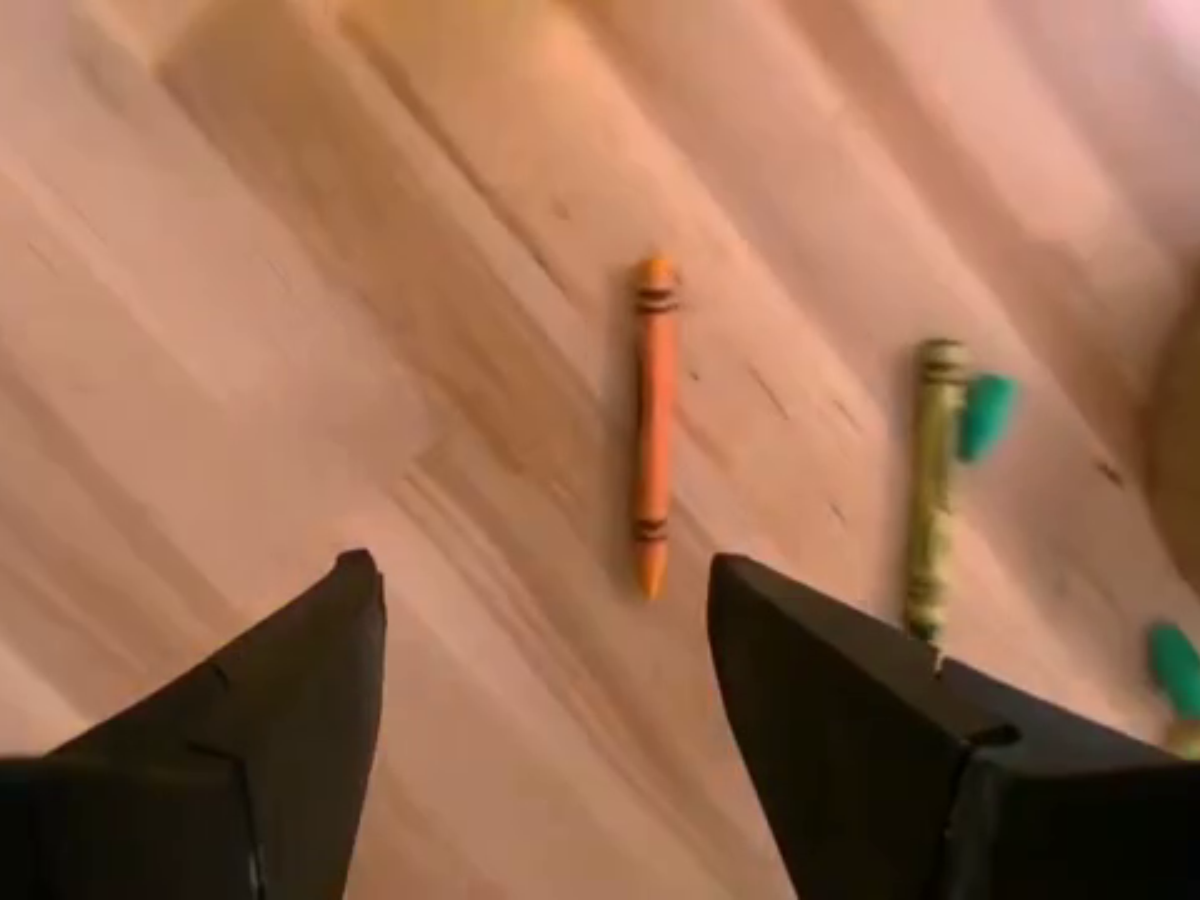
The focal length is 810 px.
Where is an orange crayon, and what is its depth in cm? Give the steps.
Pixel: (658, 278)
Endpoints: (652, 596), (659, 256)
Size in pixels = sqrt((659 - 652)^2 + (596 - 256)^2) = 340 px
Actual size: about 9.2 cm
Distance = focal length * actual size / size in pixels = 810 * 9.2 / 340 = 21.9 cm
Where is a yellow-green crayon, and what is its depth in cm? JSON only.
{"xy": [943, 358], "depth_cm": 22.0}
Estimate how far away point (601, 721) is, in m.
0.23
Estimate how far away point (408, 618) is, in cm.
22.4
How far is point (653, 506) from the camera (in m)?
0.22
